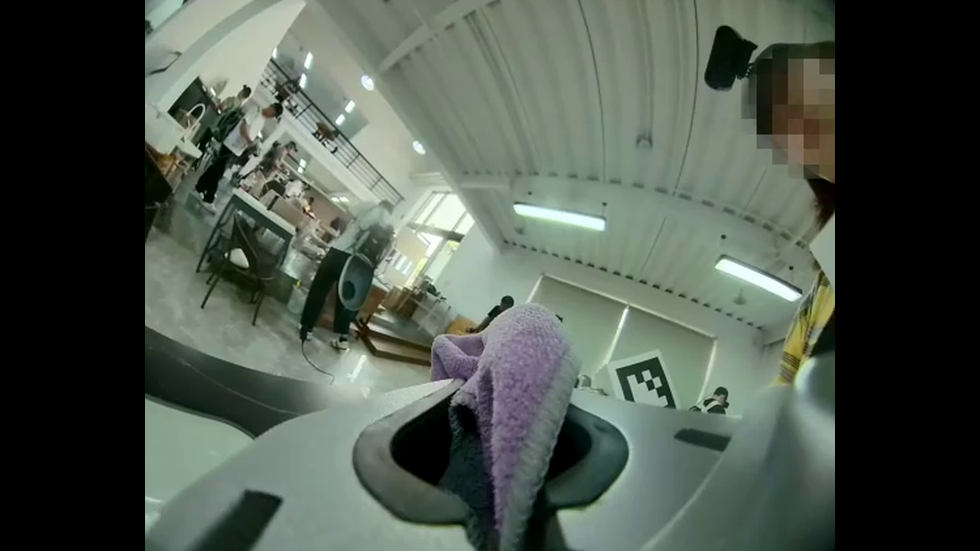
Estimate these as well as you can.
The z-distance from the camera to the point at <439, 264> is 4.73 m.
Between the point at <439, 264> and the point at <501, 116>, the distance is 3.52 m.
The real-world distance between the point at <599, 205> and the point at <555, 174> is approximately 0.66 m.
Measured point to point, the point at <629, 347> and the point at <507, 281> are 2.60 m apart.
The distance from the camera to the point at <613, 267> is 3.17 m.
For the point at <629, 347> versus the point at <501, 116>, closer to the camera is the point at <501, 116>.
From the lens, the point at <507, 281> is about 4.13 m away.
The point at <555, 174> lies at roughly 2.18 m from the camera.
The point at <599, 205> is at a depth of 2.24 m.
